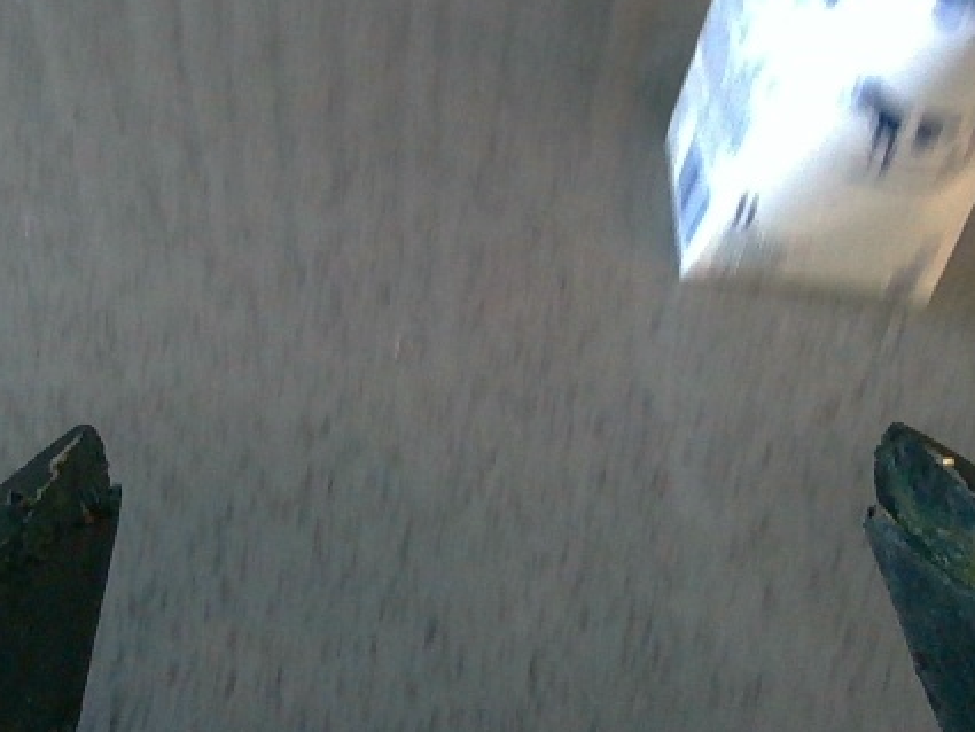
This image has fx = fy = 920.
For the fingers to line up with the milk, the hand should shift 10.0 cm to the right.
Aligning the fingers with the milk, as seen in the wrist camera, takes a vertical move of 1.7 cm up.
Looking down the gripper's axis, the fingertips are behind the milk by 11.7 cm.
